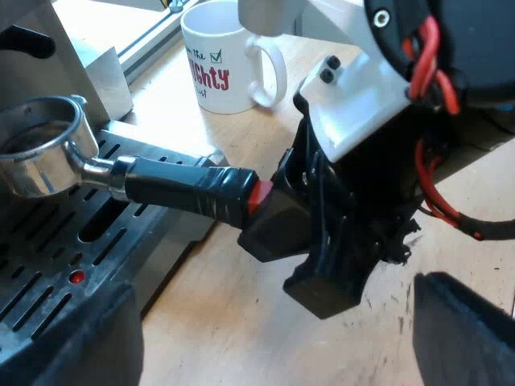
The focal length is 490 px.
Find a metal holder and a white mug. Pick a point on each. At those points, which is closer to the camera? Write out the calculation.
Metal holder: pixel (41, 149), depth: about 25.8 cm
White mug: pixel (222, 56), depth: about 49.7 cm
Comparison: 25.8 < 49.7
Closer: metal holder
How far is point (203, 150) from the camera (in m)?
0.42
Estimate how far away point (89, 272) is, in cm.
33.7
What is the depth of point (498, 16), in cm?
13.7
